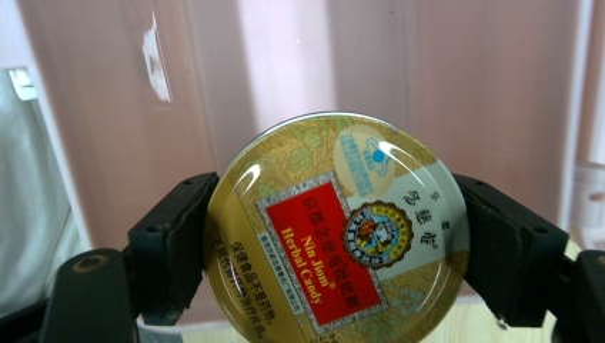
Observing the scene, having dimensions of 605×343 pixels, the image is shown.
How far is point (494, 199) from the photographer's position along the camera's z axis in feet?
0.241

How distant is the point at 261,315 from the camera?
0.079 m

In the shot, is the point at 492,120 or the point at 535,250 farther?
the point at 492,120

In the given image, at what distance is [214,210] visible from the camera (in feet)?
0.244

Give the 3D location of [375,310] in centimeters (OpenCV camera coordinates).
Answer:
(1.9, 3.6, 7.9)

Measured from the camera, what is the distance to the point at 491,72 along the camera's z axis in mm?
211

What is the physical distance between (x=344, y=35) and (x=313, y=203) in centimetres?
16.4

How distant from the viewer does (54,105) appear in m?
0.213

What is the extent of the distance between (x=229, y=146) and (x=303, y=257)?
0.159 metres

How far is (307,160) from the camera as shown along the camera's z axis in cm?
7.1

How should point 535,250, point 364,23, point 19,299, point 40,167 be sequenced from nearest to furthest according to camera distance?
point 535,250
point 364,23
point 40,167
point 19,299

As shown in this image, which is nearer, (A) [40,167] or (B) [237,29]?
(B) [237,29]

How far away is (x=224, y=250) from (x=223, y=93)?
15.8 centimetres

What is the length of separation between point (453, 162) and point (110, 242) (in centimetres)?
26.6

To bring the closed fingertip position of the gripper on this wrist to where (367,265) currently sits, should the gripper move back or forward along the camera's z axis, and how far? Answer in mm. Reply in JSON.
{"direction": "back", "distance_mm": 36}

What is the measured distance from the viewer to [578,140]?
22.3 cm

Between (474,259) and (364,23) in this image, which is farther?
(364,23)

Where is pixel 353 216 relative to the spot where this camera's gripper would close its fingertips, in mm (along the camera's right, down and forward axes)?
(3, 4, -39)

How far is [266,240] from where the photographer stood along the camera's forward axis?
75 millimetres

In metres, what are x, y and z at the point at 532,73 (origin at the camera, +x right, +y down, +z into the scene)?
(0.159, -0.067, 0.211)

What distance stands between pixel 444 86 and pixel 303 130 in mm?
179

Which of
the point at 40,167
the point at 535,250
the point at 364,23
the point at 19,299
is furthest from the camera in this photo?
the point at 19,299

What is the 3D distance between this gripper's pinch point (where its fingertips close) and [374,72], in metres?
0.127

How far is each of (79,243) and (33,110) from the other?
119 mm

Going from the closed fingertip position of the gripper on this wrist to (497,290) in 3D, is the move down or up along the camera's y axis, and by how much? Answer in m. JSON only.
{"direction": "down", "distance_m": 0.020}

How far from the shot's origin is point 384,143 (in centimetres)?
7.0

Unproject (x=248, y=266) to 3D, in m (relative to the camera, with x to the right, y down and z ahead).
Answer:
(-0.013, 0.024, 0.076)
